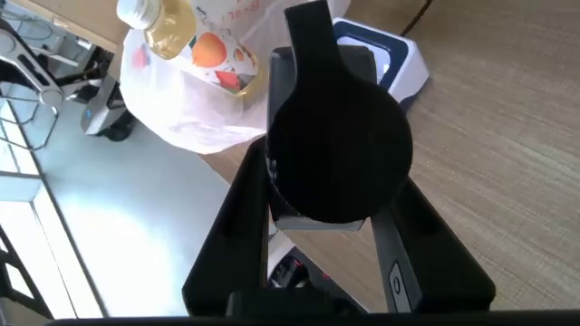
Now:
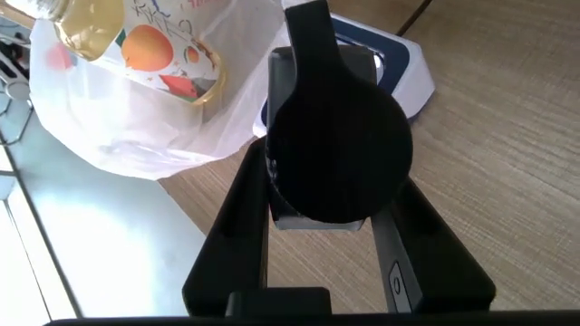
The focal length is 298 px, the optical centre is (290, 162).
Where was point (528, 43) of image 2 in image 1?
[497, 39]
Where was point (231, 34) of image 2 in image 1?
[267, 39]
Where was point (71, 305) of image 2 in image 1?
[96, 303]
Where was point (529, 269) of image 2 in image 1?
[497, 196]
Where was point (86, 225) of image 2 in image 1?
[109, 224]
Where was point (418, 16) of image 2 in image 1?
[417, 22]
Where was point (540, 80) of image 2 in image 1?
[505, 65]
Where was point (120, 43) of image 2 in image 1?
[192, 46]
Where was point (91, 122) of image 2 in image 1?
[158, 109]
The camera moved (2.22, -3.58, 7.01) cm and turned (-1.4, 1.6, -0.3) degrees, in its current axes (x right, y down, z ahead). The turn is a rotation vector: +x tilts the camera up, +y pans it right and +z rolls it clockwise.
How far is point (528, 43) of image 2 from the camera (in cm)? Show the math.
Same point in image 1: (497, 39)
Lens distortion: small
Corrected for the turn = (497, 39) rotated by (1.4, -1.6, 0.3) degrees = (488, 34)
Disparity in x = 488 − 528 = -40 px
Pixels from centre = 488 − 290 = 198 px
Depth = (focal length × move right − pixels from centre × move ahead) ÷ disparity = (298 × 2.22 − 198 × 7.01) ÷ (-40) = (661.56 − 1387.98) ÷ (-40) = -726.42 ÷ (-40) = 18.2 cm
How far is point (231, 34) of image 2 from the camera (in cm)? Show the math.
Same point in image 1: (267, 39)
Lens distortion: small
Corrected for the turn = (267, 39) rotated by (1.4, -1.6, 0.3) degrees = (259, 30)
Disparity in x = 259 − 231 = 28 px
Pixels from centre = 259 − 290 = -31 px
Depth = (focal length × move right − pixels from centre × move ahead) ÷ disparity = (298 × 2.22 − (-31) × 7.01) ÷ 28 = (661.56 − (-217.31)) ÷ 28 = 878.87 ÷ 28 = 31.4 cm
